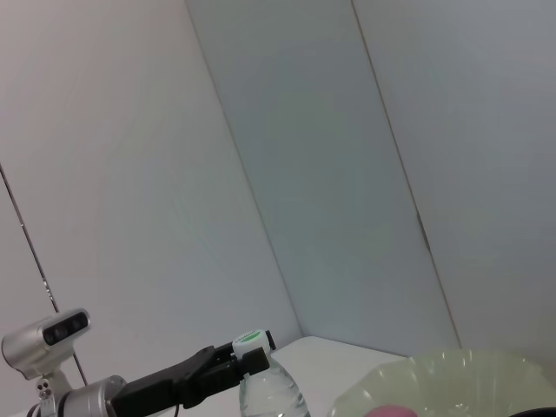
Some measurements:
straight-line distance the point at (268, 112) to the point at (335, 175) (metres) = 0.164
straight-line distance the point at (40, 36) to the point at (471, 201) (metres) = 0.662
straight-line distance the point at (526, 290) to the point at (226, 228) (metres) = 0.522
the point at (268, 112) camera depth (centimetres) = 81.4
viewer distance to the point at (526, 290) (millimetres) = 536
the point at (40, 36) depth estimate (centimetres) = 79.8
